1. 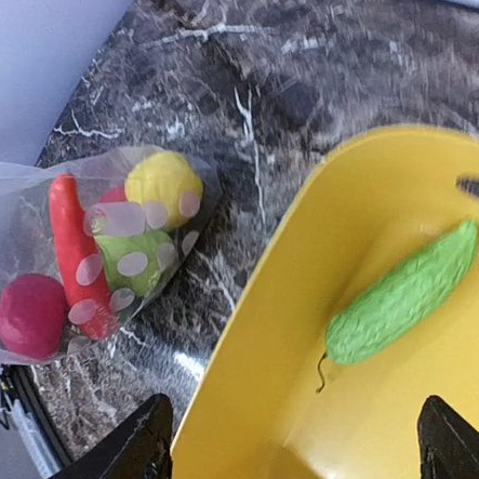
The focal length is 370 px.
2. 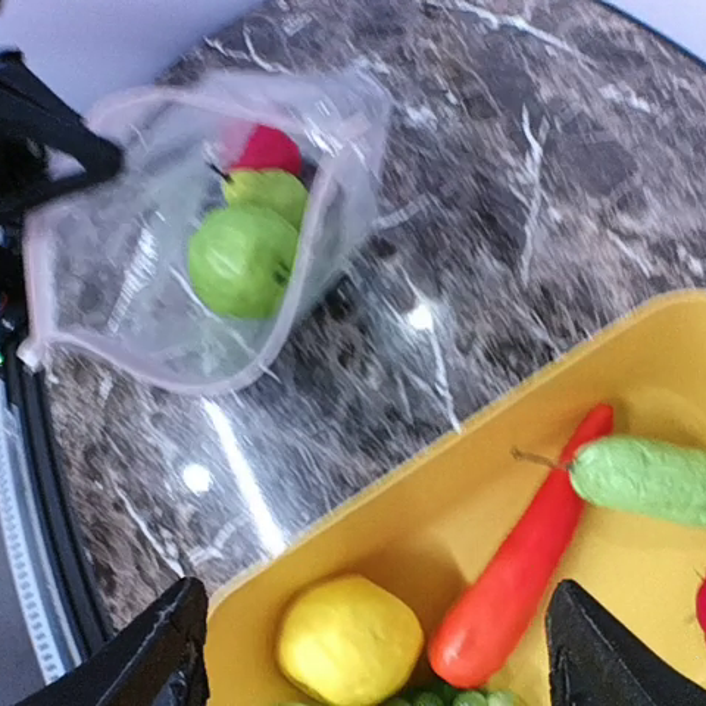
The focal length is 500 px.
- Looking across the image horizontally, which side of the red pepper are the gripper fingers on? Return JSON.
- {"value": "left"}
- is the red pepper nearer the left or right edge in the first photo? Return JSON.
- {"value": "left"}
